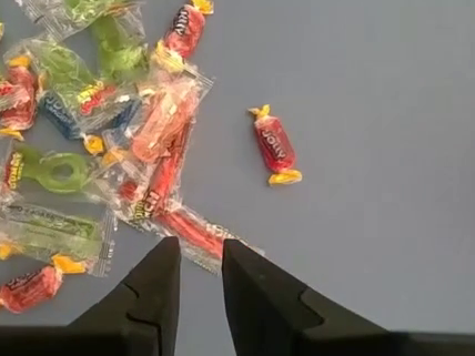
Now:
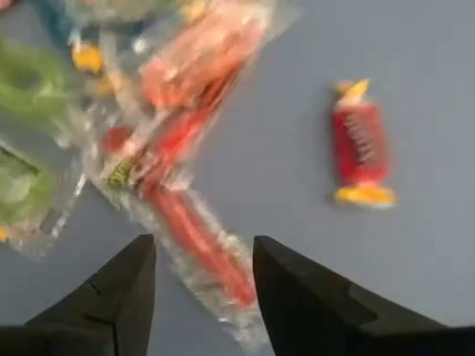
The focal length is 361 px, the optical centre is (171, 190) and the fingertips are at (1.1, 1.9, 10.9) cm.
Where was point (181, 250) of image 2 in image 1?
[187, 243]
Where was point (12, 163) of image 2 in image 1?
[72, 225]
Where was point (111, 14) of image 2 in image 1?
[103, 115]
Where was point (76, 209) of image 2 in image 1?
[117, 239]
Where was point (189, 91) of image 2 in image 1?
[164, 147]
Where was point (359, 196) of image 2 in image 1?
[282, 179]
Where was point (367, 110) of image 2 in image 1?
[273, 124]
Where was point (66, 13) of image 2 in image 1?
[75, 122]
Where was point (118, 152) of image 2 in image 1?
[132, 198]
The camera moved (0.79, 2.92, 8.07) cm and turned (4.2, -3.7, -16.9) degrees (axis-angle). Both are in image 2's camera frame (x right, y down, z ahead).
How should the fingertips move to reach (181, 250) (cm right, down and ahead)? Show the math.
Same point in image 1: (187, 243)
Lens distortion: small
With the camera's turn undone = (187, 243) rotated by (-4.2, 3.7, 16.9) degrees = (190, 276)
Shift in y = 276 - 250 = 26 px
Pixels from centre = 276 - 190 = 86 px
Depth = (focal length · move down - pixels from centre · move ahead) / shift = (361 · 2.92 - 86 · 8.07) / 26 = (1054.12 - 694.02) / 26 = 360.1 / 26 = 13.9 cm
Right of the camera = (x - centre x) · depth / focal length = (181 - 171) · 13.9 / 361 = 0.4 cm
Down from the camera = (y - centre y) · depth / focal length = (250 - 190) · 13.9 / 361 = 2.3 cm
Offset = (right, down, depth) - fingertips = (0.4, 2.3, 13.9) - (1.1, 1.9, 10.9) = (-0.7, 0.4, 3.0) cm
Between the fingers? no
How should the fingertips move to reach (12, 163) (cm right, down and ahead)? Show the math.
Same point in image 1: (72, 225)
Lens distortion: small
With the camera's turn undone = (72, 225) rotated by (-4.2, 3.7, 16.9) degrees = (86, 224)
Shift in x = 86 - 12 = 74 px
Pixels from centre = 86 - 171 = -85 px
Depth = (focal length · move right - pixels from centre · move ahead) / shift = (361 · 0.79 - (-85) · 8.07) / 74 = (285.19 - (-685.95)) / 74 = 971.14 / 74 = 13.1 cm
Right of the camera = (x - centre x) · depth / focal length = (12 - 171) · 13.1 / 361 = -5.8 cm
Down from the camera = (y - centre y) · depth / focal length = (163 - 190) · 13.1 / 361 = -1.0 cm
Offset = (right, down, depth) - fingertips = (-5.8, -1.0, 13.1) - (1.1, 1.9, 10.9) = (-6.9, -2.9, 2.2) cm
Between the fingers? no
